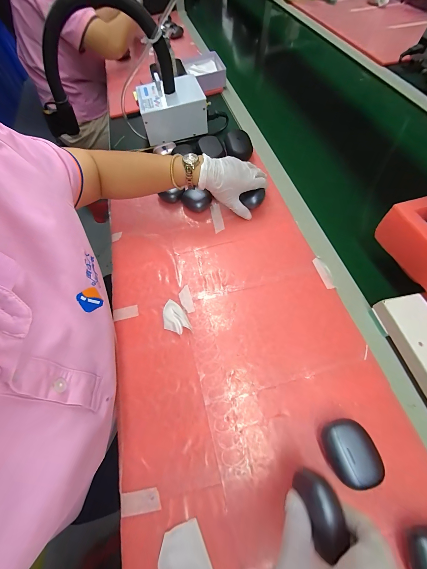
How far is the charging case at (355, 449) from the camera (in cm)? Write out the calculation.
Edge pixels: (333, 419), (368, 489)
True size: about 8.6 cm
Apparent size = sqrt((368 - 333)^2 + (489 - 419)^2) = 78 px
Focal length: about 240 px
Depth = focal length * true size / apparent size = 240 * 8.6 / 78 = 26.5 cm
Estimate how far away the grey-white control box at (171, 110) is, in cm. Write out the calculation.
Edge pixels: (141, 117), (206, 102)
True size: about 17.0 cm
Apparent size = sqrt((206 - 141)^2 + (117 - 102)^2) = 67 px
Depth = focal length * true size / apparent size = 240 * 17.0 / 67 = 60.9 cm
